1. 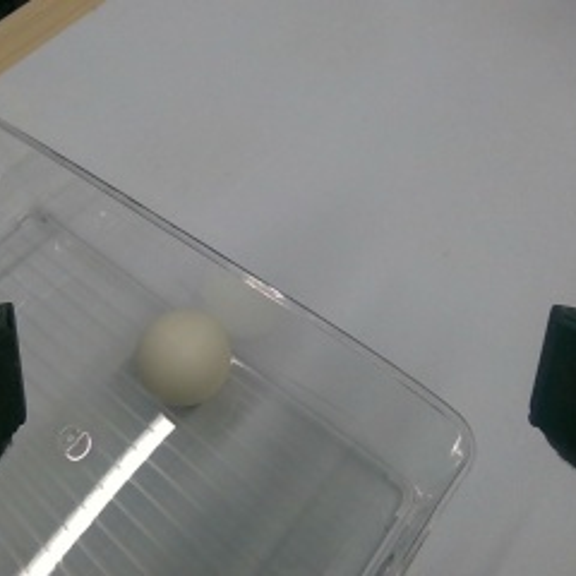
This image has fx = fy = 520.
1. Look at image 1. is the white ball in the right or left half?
Left.
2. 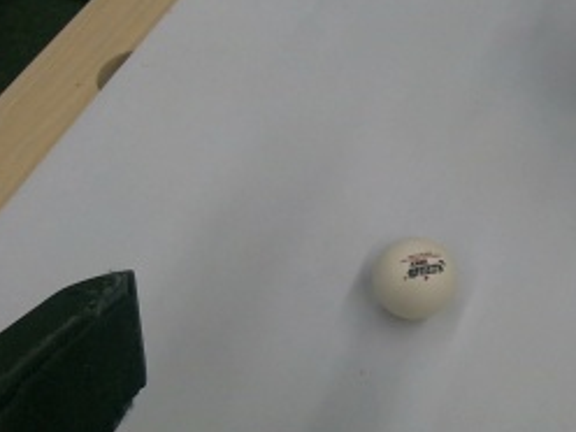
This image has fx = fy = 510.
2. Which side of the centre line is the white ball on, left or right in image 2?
Right.
